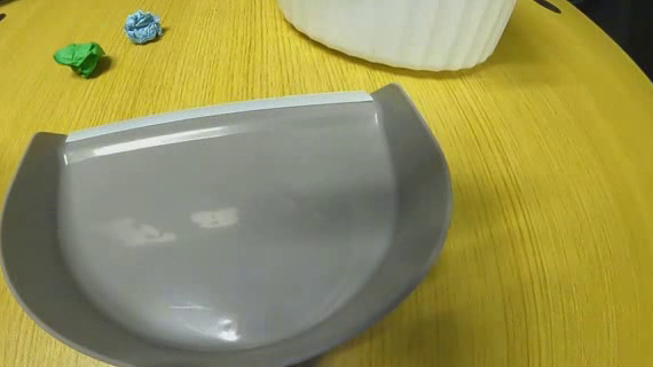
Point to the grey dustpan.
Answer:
(233, 220)

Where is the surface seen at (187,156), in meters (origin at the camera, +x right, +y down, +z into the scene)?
(-0.071, -0.017, 0.179)

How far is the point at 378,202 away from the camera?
7.01 inches

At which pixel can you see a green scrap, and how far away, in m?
[80, 56], 0.211 m

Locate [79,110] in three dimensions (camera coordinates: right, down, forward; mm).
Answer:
(-163, -64, 206)

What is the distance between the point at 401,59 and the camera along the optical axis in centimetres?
24.2

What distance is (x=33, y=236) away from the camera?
12.6cm

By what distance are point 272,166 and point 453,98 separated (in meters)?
0.146

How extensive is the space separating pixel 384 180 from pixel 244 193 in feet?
0.230

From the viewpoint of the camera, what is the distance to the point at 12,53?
0.259 meters

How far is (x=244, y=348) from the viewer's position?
5.18 inches

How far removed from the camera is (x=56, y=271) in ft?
0.414

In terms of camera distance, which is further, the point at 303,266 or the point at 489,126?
the point at 489,126

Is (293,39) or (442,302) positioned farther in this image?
(293,39)

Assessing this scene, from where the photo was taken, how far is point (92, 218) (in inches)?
6.11

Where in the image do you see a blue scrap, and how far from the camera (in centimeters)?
(142, 25), 24.4 centimeters

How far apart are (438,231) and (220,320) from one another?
9.8 cm

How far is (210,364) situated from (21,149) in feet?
0.682

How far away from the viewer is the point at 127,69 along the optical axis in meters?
0.235

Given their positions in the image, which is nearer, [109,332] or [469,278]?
[109,332]
